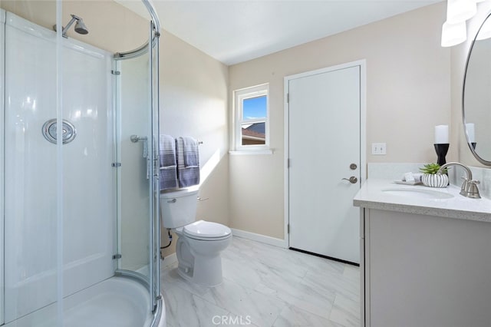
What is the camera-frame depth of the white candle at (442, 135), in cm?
159.8
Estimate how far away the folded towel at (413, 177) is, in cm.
161.5
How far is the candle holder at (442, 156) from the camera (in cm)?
159.4
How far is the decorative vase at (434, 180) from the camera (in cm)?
143.9
